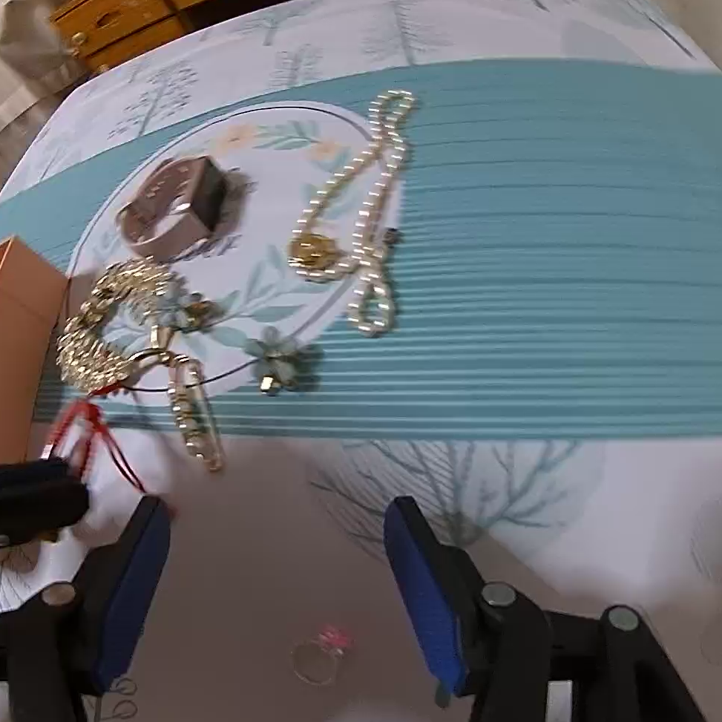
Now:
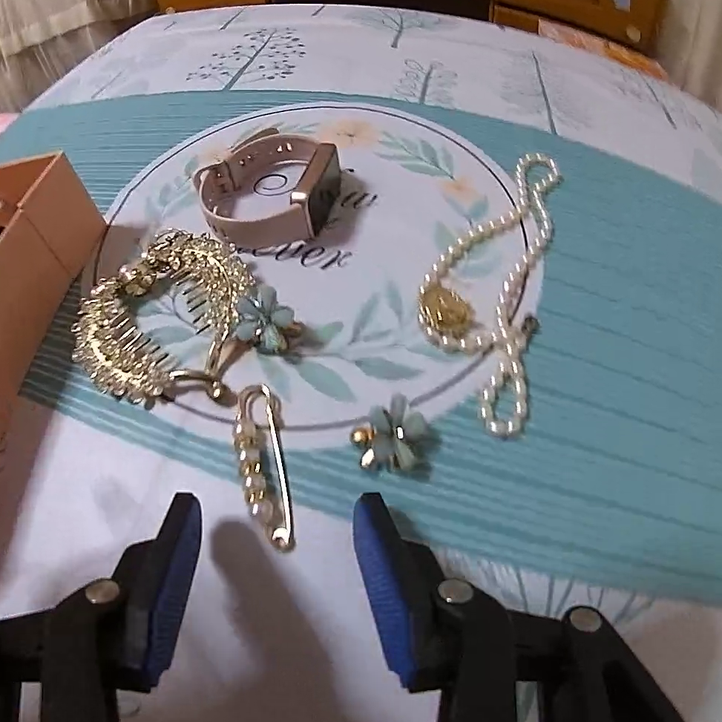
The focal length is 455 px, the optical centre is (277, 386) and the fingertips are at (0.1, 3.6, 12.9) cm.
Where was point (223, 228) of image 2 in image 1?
[144, 250]
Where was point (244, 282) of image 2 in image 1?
[164, 285]
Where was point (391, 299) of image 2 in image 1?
[273, 259]
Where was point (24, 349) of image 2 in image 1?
[28, 388]
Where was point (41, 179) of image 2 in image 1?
[4, 261]
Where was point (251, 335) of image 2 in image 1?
[170, 321]
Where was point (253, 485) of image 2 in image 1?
[187, 428]
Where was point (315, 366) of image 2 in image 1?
[222, 329]
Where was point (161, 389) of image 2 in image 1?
[128, 372]
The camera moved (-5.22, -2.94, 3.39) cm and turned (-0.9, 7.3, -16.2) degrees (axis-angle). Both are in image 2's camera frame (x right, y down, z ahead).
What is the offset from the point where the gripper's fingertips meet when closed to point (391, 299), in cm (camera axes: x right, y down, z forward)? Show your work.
Same point in image 1: (273, 259)
Lens distortion: small
Without the rotation = (273, 259) rotated by (0.9, -7.3, 16.2) degrees = (252, 247)
Disparity in x = 252 - 391 = -139 px
Pixels from centre = 252 - 277 = -25 px
Depth = (focal length × move right - pixels from centre × move ahead) / disparity = (455 × (-5.22) - (-25) × 3.39) / (-139) = (-2375.1 - (-84.75)) / (-139) = -2290.35 / (-139) = 16.5 cm
Right of the camera ≈ 4.3 cm
Down from the camera ≈ -3.3 cm
From the fingertips = (right, down, depth) - fingertips = (4.3, -3.3, 16.5) - (0.1, 3.6, 12.9) = (4.2, -6.9, 3.6) cm
Between the fingers? no
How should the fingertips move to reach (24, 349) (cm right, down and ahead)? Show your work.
Same point in image 1: (28, 388)
Lens distortion: too large to triangulate
Depth by eye ≈ 17.0 cm
Right of the camera ≈ -10.7 cm
Down from the camera ≈ -1.6 cm
From the fingertips = (right, down, depth) - fingertips = (-10.7, -1.6, 17.0) - (0.1, 3.6, 12.9) = (-10.8, -5.2, 4.1) cm
Between the fingers? no
